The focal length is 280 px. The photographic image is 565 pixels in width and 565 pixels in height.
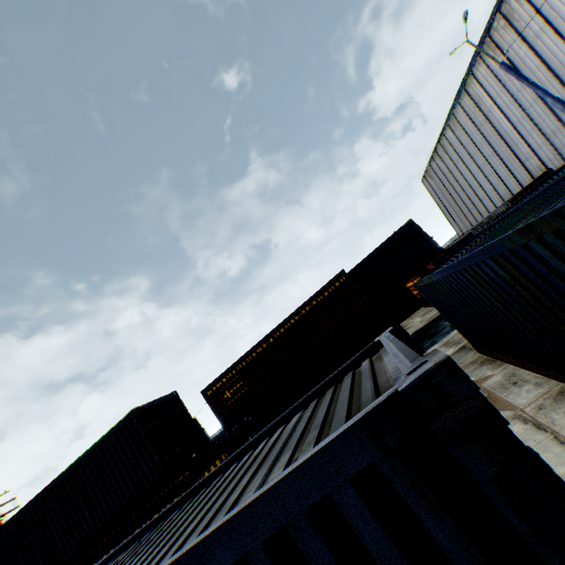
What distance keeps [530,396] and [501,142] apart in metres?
22.8

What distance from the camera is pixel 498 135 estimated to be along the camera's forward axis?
20812 millimetres

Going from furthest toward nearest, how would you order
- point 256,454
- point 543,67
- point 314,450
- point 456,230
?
point 456,230, point 543,67, point 256,454, point 314,450

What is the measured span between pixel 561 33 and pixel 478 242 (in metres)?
15.8

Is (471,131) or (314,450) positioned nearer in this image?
(314,450)

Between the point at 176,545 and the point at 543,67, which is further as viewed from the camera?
the point at 543,67

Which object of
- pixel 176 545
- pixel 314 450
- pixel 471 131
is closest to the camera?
pixel 314 450

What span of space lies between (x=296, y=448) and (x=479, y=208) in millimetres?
33276

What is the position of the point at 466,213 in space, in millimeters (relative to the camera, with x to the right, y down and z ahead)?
(20015, -7536, 30719)

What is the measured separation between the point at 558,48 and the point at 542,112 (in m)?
3.39

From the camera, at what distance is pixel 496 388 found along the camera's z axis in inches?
269

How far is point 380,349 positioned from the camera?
11.8 ft

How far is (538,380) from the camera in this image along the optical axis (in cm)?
600

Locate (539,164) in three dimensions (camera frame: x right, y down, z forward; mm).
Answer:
(17208, -7881, 18891)

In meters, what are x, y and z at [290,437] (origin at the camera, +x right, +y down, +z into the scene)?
(0.09, 1.63, 2.97)

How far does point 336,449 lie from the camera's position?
145 centimetres

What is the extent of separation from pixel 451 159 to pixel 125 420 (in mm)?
33656

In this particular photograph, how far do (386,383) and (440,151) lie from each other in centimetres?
3435

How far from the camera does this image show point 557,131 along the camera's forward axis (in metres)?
16.6

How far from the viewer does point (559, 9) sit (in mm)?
13461

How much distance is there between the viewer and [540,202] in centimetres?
504

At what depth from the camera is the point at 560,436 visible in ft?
14.7

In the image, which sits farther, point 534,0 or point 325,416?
point 534,0
